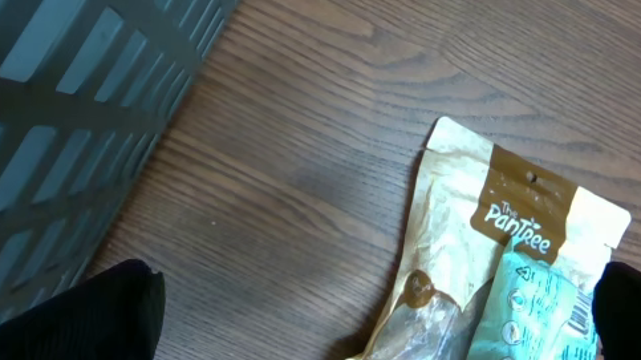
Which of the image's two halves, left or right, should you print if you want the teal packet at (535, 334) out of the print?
Left.

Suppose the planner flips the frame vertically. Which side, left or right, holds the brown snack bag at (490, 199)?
Right.

